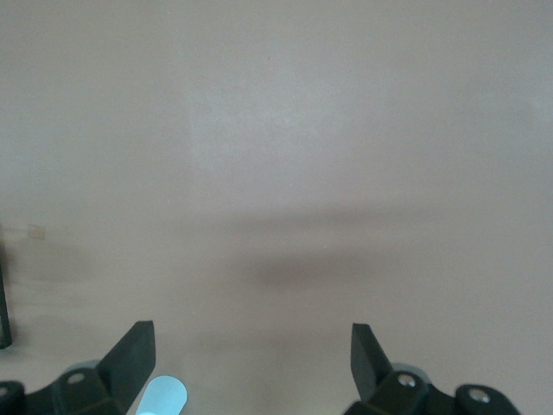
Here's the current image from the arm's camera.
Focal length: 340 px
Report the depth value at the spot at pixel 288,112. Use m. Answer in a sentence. The camera sees the spot at pixel 288,112 at a depth of 0.529 m.
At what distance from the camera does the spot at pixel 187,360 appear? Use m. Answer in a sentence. Seen from the camera, the spot at pixel 187,360 lies at a depth of 0.596 m.
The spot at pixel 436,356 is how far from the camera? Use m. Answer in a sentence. Along the camera's viewing axis, the spot at pixel 436,356 is 0.584 m out.
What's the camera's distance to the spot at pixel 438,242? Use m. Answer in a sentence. From the viewpoint of this photo, the spot at pixel 438,242 is 0.555 m away.
